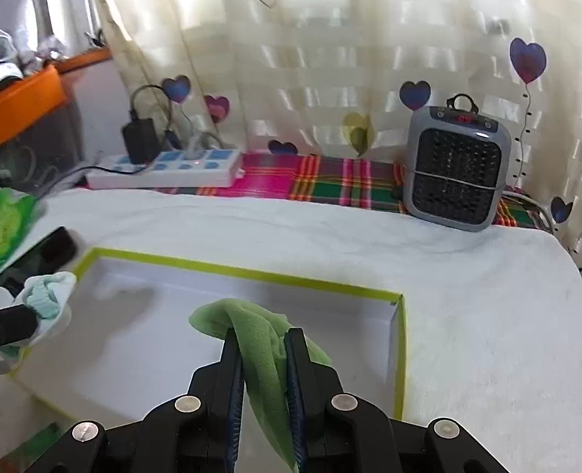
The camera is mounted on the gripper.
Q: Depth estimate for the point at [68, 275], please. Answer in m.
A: Approximately 0.154 m.
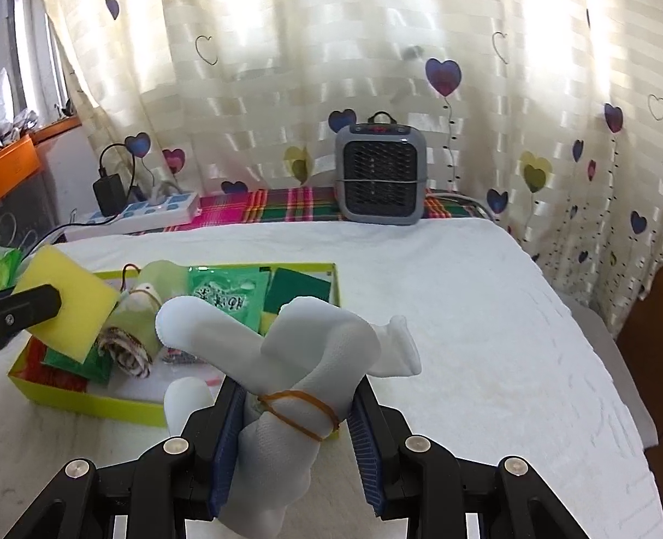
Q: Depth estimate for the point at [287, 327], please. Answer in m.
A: Approximately 0.112 m.
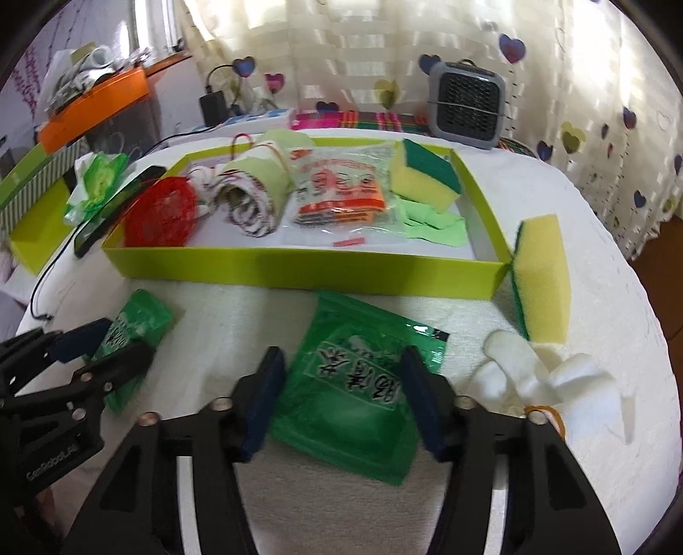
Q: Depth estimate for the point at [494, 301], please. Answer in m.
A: Approximately 0.141 m.
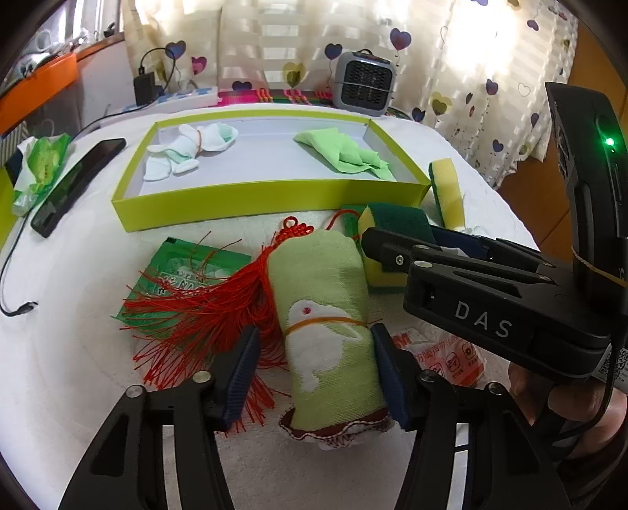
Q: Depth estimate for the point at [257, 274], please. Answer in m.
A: Approximately 0.144 m.
